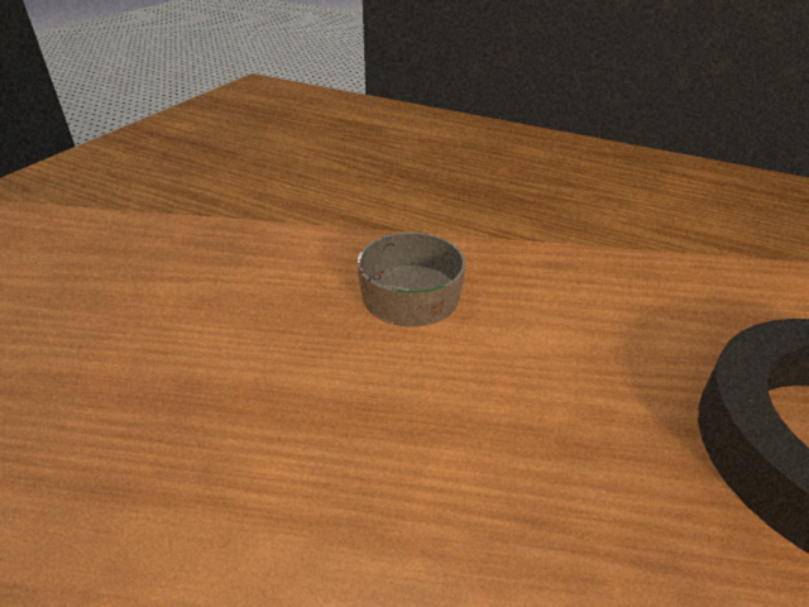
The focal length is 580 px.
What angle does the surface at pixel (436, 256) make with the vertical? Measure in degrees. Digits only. 4
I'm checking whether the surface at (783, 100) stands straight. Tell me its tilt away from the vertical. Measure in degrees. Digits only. 0
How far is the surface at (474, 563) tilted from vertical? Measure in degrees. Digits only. 90
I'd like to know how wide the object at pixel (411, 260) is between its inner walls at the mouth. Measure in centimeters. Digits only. 5.2
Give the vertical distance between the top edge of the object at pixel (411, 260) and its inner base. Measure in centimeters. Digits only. 2.0
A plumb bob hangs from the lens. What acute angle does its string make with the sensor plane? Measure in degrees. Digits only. 38
